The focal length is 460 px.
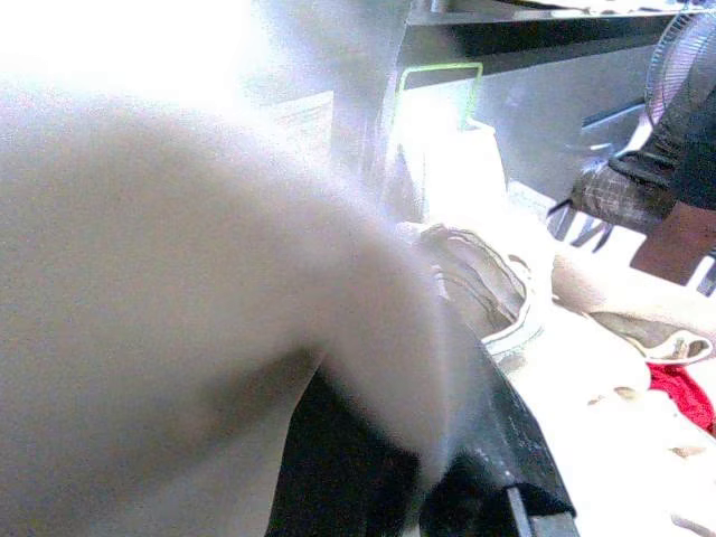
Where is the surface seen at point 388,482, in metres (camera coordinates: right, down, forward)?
(0.004, 0.026, 0.055)

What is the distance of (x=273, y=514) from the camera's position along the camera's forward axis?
0.209 feet

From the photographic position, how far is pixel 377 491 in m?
0.055

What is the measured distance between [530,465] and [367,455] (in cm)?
2.1

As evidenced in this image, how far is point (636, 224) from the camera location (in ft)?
3.264

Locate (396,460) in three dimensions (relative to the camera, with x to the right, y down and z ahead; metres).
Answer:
(0.005, 0.024, 0.057)

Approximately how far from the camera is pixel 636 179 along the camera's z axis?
993 millimetres

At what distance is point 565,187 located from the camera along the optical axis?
1008 mm

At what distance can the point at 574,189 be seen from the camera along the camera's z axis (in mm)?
1058

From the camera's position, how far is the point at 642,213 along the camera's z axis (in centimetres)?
97.8

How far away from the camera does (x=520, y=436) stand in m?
0.062

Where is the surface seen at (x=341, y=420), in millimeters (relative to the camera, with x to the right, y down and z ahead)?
(-3, 21, 64)

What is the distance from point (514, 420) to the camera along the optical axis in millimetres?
64
